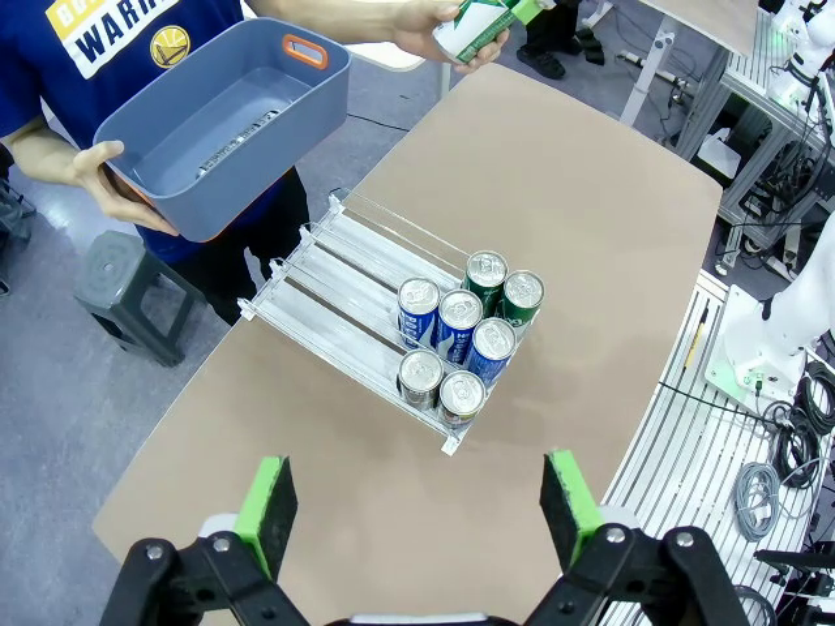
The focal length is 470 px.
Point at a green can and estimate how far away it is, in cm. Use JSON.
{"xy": [485, 266], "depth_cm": 57.3}
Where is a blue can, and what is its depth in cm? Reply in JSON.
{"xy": [459, 309], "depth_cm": 54.8}
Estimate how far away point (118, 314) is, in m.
1.249
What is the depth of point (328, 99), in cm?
48.5
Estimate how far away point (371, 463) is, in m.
0.614
